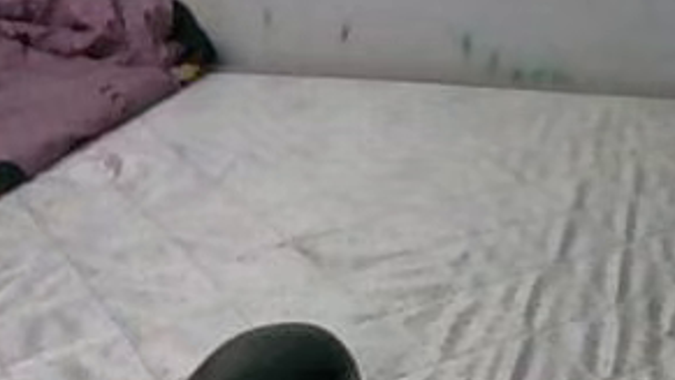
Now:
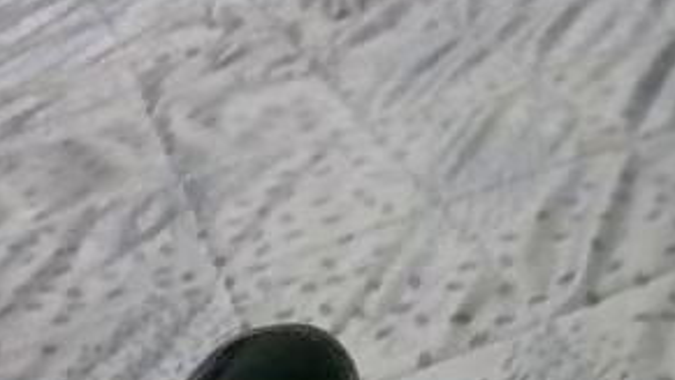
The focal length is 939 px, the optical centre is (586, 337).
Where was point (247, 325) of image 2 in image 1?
out of view
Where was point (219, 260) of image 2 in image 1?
out of view
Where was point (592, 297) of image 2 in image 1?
out of view
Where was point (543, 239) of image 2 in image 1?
out of view
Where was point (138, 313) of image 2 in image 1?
out of view
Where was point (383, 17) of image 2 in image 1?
out of view
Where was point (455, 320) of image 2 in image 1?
out of view
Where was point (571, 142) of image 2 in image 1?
out of view
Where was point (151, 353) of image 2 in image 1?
out of view
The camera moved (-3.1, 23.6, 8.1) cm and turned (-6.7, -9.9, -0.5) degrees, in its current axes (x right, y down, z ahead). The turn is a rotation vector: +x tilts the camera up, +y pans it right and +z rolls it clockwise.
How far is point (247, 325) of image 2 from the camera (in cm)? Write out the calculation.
Same point in image 1: out of view, so can't triangulate
Estimated depth ~ 37.1 cm
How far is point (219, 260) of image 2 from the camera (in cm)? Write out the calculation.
Same point in image 1: out of view, so can't triangulate
Estimated depth ~ 40.9 cm
